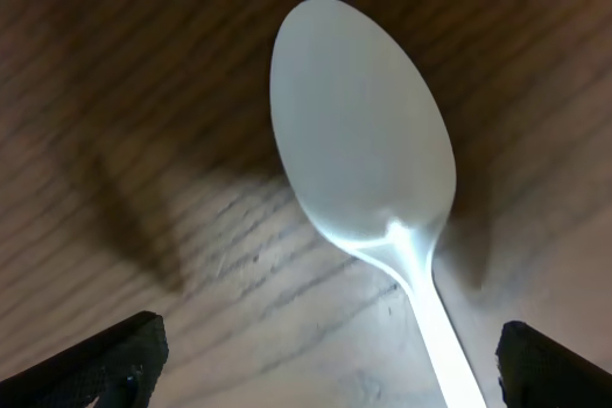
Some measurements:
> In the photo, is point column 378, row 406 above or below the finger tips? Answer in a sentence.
In the photo, point column 378, row 406 is below the finger tips.
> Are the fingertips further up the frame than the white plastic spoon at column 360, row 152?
No.
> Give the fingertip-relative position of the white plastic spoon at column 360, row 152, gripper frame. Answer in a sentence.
1 cm to the right, 5 cm up and 1 cm forward to get there.
